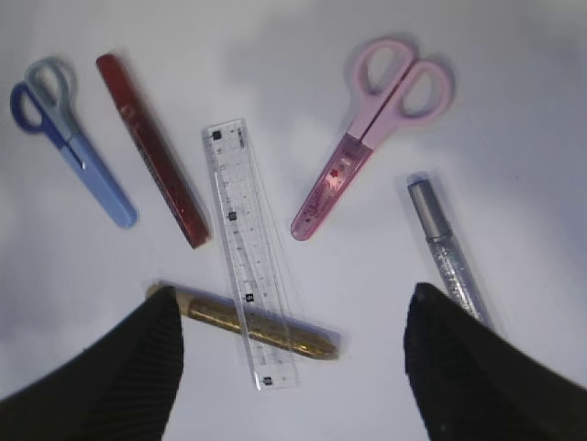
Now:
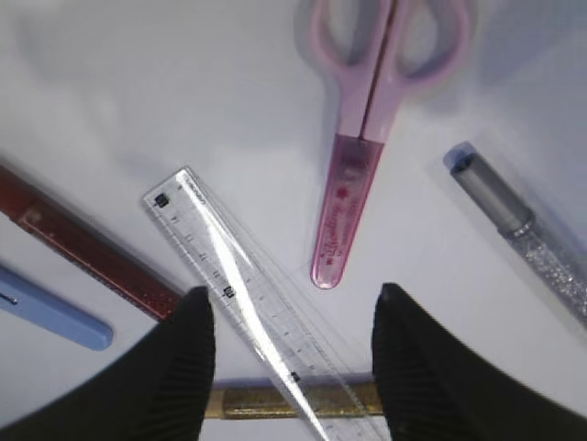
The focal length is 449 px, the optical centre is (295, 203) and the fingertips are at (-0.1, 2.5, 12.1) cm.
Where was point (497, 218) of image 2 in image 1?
[426, 226]
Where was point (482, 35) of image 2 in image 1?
[457, 106]
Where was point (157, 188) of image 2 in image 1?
[217, 126]
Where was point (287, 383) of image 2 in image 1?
[242, 301]
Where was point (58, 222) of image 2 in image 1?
[142, 122]
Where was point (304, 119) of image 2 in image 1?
[329, 117]
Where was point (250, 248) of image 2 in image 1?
[259, 191]
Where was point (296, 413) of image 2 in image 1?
[241, 330]
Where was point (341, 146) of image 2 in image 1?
[346, 141]
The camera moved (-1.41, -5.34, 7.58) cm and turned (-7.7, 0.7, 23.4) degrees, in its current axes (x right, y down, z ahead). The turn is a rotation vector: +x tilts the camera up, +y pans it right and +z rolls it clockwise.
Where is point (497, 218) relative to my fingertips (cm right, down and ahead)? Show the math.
In image 1: (426, 226)
Lens distortion: small
With the camera's turn undone = (426, 226) rotated by (7.7, -0.7, -23.4) degrees = (408, 114)
Disparity in y = 114 − 218 = -104 px
Pixels from centre = 114 − 203 = -89 px
Depth = (focal length × move down − pixels from centre × move ahead) ÷ disparity = (449 × (-5.34) − (-89) × 7.58) ÷ (-104) = (-2397.66 − (-674.62)) ÷ (-104) = -1723.04 ÷ (-104) = 16.6 cm
Right of the camera = (x − centre x) × depth ÷ focal length = (497 − 295) × 16.6 ÷ 449 = 7.5 cm
Down from the camera = (y − centre y) × depth ÷ focal length = (218 − 203) × 16.6 ÷ 449 = 0.6 cm
Offset = (right, down, depth) − fingertips = (7.5, 0.6, 16.6) − (-0.1, 2.5, 12.1) = (7.6, -1.9, 4.5) cm
Would the fingertips close on that exact spot? no
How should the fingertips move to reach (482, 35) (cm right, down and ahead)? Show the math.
In image 1: (457, 106)
Lens distortion: small
With the camera's turn undone = (457, 106) rotated by (7.7, -0.7, -23.4) degrees = (392, -16)
Disparity in x = 392 − 482 = -90 px
Pixels from centre = 392 − 295 = 97 px
Depth = (focal length × move right − pixels from centre × move ahead) ÷ disparity = (449 × (-1.41) − 97 × 7.58) ÷ (-90) = (-633.09 − 735.26) ÷ (-90) = -1368.35 ÷ (-90) = 15.2 cm
Right of the camera = (x − centre x) × depth ÷ focal length = (482 − 295) × 15.2 ÷ 449 = 6.3 cm
Down from the camera = (y − centre y) × depth ÷ focal length = (35 − 203) × 15.2 ÷ 449 = -5.7 cm
Offset = (right, down, depth) − fingertips = (6.3, -5.7, 15.2) − (-0.1, 2.5, 12.1) = (6.4, -8.2, 3.1) cm
Would the fingertips close on that exact spot? no
